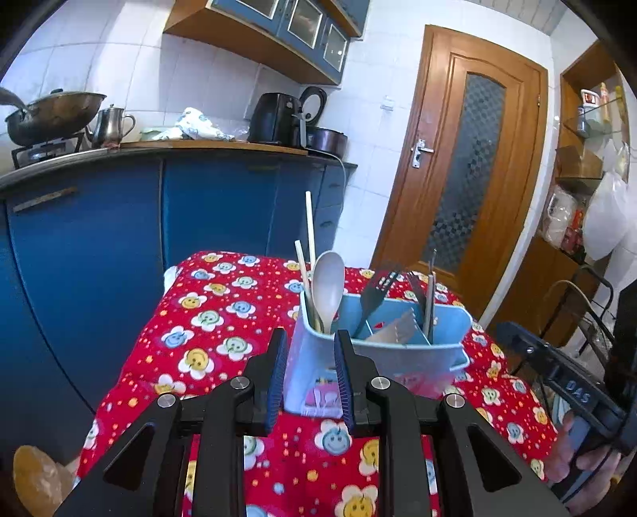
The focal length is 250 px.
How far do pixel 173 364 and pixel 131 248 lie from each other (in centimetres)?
38.0

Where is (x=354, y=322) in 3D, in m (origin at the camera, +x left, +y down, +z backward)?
(-0.040, 0.049, -0.232)

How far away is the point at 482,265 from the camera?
1.273 m

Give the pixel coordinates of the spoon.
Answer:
[327,286]

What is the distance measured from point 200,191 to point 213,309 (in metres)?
0.400

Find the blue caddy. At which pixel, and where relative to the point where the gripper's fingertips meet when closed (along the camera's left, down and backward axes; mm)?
[398,350], offset (-65, 24, -41)

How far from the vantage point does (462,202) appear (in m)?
1.219

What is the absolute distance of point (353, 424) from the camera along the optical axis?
0.064 meters

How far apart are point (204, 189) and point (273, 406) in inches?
25.18

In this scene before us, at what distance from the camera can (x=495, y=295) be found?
1.272m

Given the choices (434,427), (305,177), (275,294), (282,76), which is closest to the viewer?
(434,427)

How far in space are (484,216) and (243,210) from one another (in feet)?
4.338

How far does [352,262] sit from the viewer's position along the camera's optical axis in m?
1.698

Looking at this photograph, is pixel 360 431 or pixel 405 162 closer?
pixel 360 431

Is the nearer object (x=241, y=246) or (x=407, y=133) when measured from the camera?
(x=241, y=246)

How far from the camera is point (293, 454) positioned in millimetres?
172

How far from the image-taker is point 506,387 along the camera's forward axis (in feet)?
0.854

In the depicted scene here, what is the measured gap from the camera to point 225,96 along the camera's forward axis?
0.951 meters

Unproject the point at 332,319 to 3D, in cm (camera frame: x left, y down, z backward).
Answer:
(-1.6, 3.9, -20.5)
